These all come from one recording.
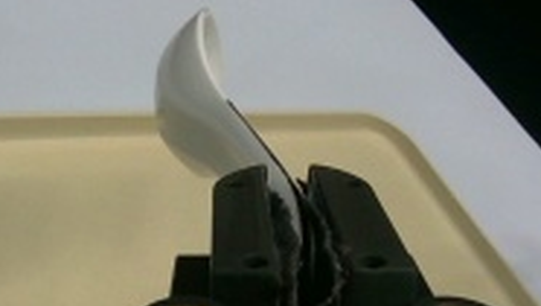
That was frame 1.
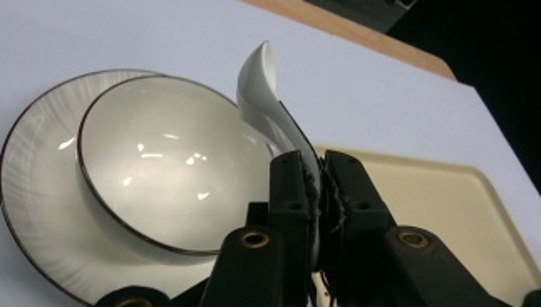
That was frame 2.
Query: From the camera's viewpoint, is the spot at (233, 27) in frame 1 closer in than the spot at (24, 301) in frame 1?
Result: no
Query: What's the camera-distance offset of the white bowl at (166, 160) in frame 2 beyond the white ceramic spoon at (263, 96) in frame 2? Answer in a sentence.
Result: That's about 4.4 inches.
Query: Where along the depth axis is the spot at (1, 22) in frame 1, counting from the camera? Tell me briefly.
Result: Estimated at 13.5 inches.
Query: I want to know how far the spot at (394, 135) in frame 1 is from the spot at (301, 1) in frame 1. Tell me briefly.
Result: approx 6.5 inches
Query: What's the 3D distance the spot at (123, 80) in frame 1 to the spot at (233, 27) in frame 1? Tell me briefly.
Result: About 5.0 inches.
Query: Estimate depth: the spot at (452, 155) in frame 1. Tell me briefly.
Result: Approximately 19.2 inches.
